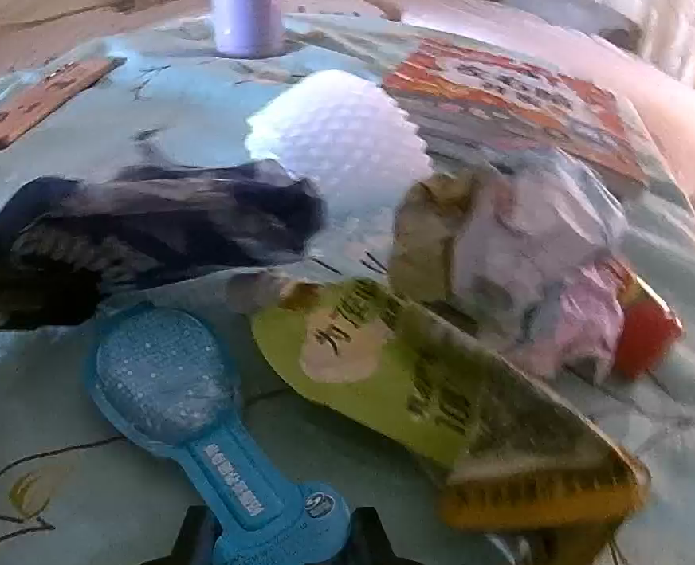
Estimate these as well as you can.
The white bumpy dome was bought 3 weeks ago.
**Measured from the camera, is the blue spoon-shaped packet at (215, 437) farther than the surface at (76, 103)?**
No.

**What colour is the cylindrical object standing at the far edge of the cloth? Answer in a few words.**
Light purple

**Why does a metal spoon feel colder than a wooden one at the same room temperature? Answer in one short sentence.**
Metal conducts heat away from your hand faster than wood does.

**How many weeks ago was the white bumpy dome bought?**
The white bumpy dome was bought 3 weeks ago.

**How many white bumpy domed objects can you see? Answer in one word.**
One

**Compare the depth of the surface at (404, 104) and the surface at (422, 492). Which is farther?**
surface at (404, 104)

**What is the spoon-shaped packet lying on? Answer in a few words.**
A patterned cloth

